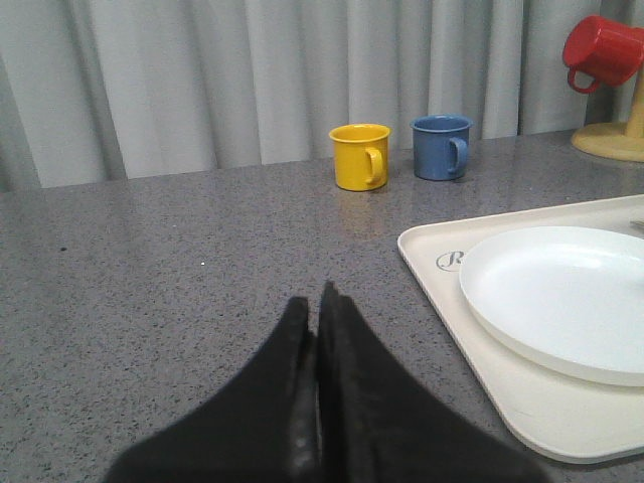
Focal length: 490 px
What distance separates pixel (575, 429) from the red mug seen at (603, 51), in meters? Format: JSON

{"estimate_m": 0.506}

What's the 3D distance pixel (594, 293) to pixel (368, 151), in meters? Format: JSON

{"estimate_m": 0.292}

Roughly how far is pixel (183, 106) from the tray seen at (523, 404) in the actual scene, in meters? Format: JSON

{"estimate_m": 0.575}

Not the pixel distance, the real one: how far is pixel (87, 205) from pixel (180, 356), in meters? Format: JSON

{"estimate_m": 0.368}

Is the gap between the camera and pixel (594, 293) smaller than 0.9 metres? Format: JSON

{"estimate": true}

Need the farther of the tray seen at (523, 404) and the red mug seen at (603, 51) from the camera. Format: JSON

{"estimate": "red mug"}

